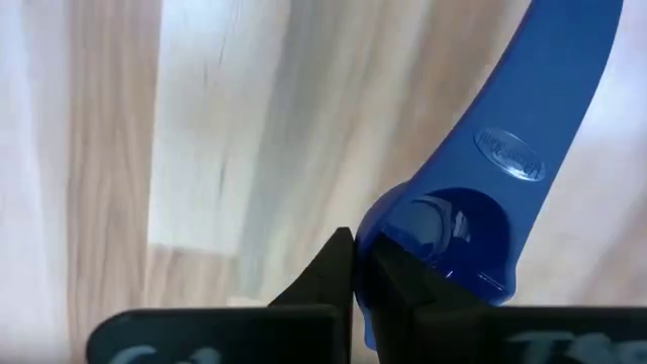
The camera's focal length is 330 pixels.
Input: Could you check which is nearer to the camera, the spot at (444,205) or the spot at (270,85)?
Output: The spot at (444,205)
Input: Does the camera see the spot at (617,132) from a shorter distance than the spot at (391,76)? Reply YES or NO.
Output: NO
Input: Please give distance of the spot at (350,182) from the spot at (90,157).
Output: 12 centimeters
Input: How far is it from the spot at (444,205) over to the spot at (270,85)?
Output: 8 centimeters
